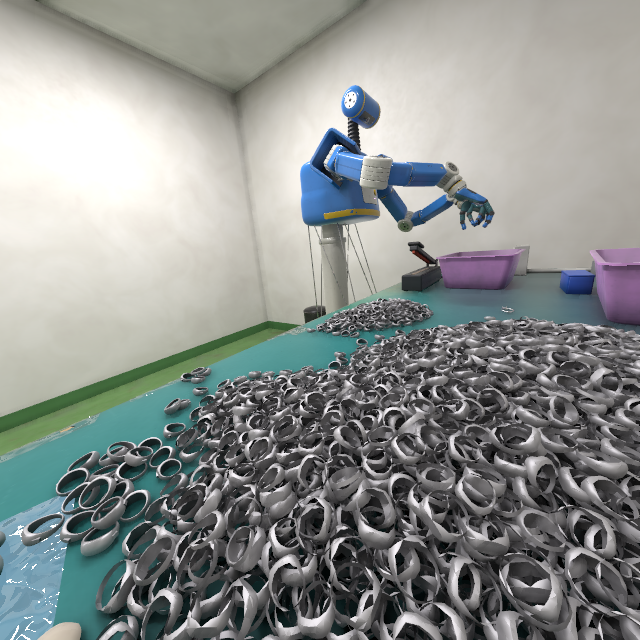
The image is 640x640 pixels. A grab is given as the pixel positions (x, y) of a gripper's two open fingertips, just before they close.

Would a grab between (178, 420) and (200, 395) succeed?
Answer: No

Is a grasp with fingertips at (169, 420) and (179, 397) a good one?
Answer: Yes

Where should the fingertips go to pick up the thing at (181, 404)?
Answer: [[166, 420], [185, 397]]

